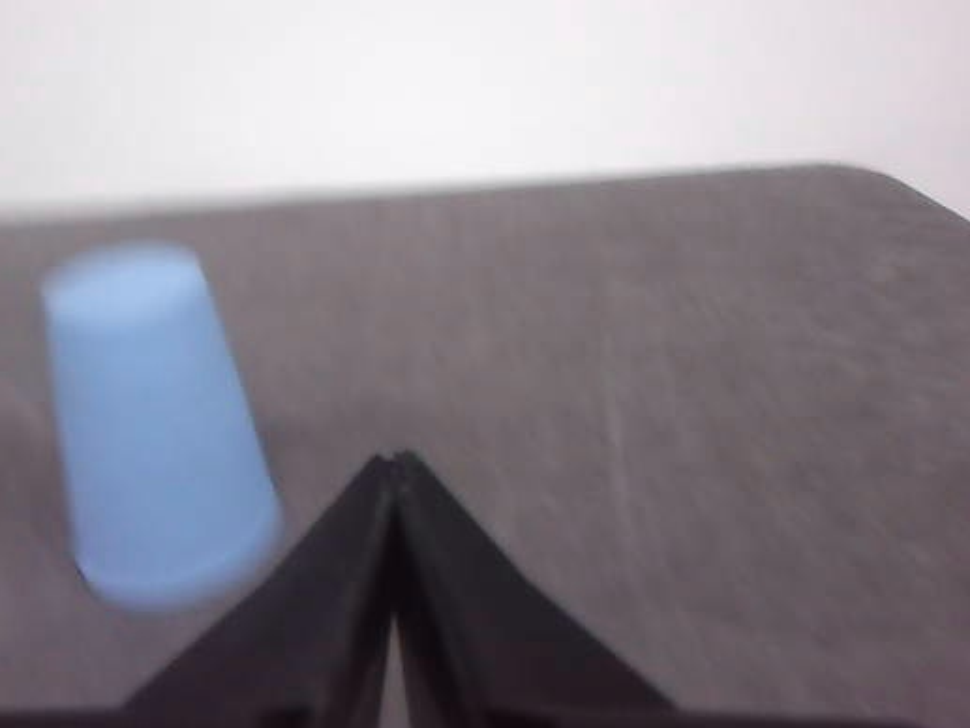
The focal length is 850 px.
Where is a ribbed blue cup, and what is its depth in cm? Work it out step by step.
Pixel: (173, 501)
Edges: (60, 437), (248, 412)
Size in the image = sqrt((248 - 60)^2 + (437 - 412)^2) = 190 px
Physical size: about 7.0 cm
Depth = focal length * physical size / size in the image = 850 * 7.0 / 190 = 31.3 cm
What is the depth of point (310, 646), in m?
0.075
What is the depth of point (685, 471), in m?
0.353
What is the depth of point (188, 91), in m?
0.717
